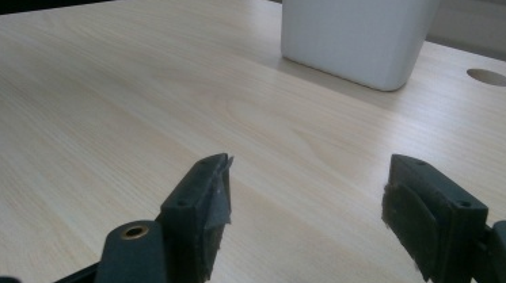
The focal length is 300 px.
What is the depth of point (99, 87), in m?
0.262
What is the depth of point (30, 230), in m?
0.146
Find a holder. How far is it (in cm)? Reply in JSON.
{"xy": [357, 33], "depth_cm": 27.3}
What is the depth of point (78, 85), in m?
0.260
